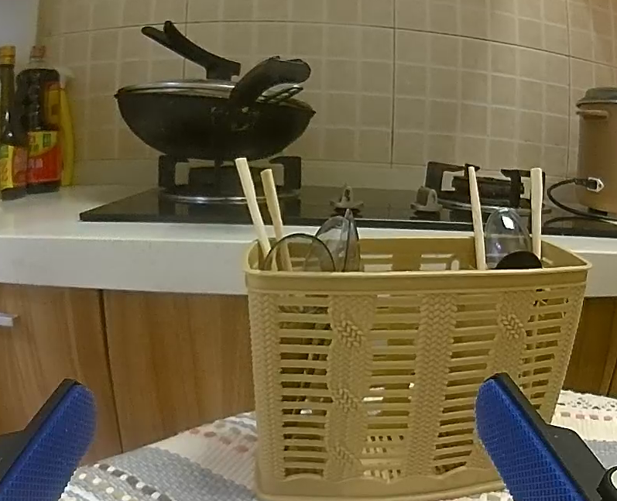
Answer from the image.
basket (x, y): (x=412, y=381)
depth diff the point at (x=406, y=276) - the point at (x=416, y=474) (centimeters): -3.3
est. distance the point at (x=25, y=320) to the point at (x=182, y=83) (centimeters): 34.6
